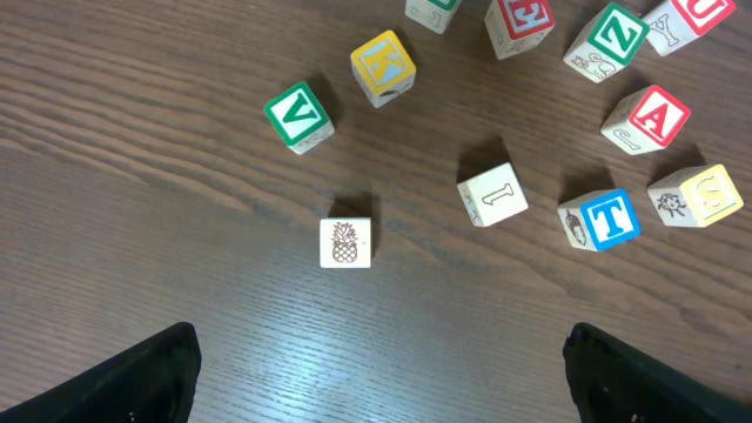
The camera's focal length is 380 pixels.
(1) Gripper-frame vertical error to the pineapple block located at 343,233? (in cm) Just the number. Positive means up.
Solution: -4.0
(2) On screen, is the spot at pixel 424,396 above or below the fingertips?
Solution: below
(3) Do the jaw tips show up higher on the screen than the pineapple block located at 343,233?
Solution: no
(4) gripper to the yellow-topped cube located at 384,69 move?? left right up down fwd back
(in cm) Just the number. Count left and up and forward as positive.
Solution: (-0.4, 4.8, 17.3)
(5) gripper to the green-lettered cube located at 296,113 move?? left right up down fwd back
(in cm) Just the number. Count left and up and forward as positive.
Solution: (4.9, 2.5, 16.1)
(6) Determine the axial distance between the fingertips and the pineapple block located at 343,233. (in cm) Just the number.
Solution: 12.9
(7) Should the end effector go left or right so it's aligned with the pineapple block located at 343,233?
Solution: left
